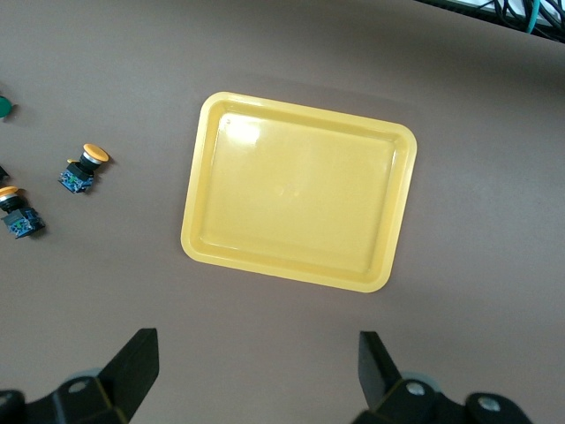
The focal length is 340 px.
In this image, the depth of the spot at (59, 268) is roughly 574 mm.
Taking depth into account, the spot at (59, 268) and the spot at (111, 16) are 423 mm apart.
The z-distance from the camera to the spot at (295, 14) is 531 mm.
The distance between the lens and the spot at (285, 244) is 562 mm.
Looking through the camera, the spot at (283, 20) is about 532 mm away.
